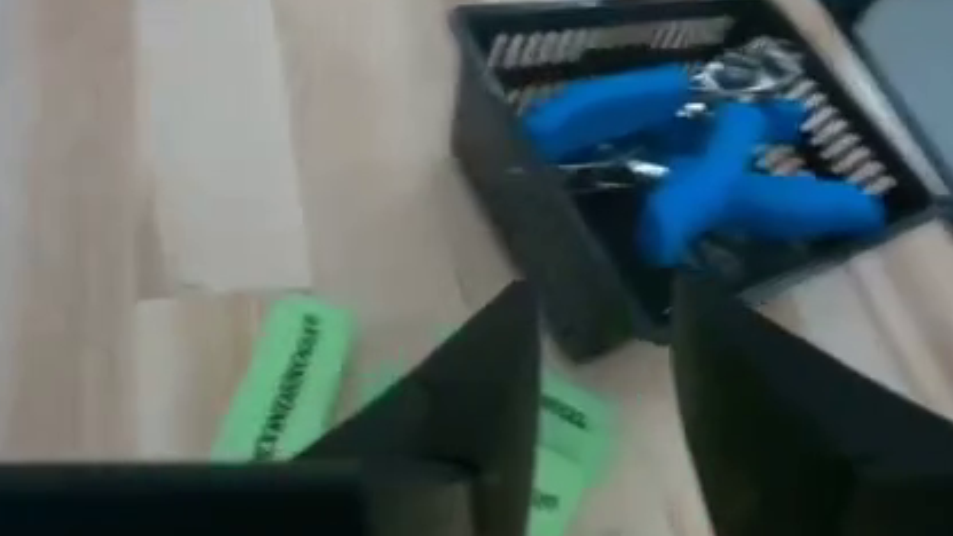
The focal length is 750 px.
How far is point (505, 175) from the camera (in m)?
0.226
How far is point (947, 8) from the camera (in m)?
2.407
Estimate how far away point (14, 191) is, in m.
0.189
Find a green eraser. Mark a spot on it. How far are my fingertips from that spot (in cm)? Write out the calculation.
Where the fingertips would meet: at (614, 304), depth ~ 11.0 cm
Green eraser: at (282, 399), depth ~ 17.7 cm
Ahead = object depth - fingertip depth = 17.7 - 11.0 = 6.7 cm
Right of the fingertips ~ -7.3 cm
Down from the fingertips ~ 3.5 cm
Distance = sqrt(ahead**2 + right**2 + down**2) = sqrt(6.7**2 + (-7.3)**2 + 3.5**2) = 10.5 cm
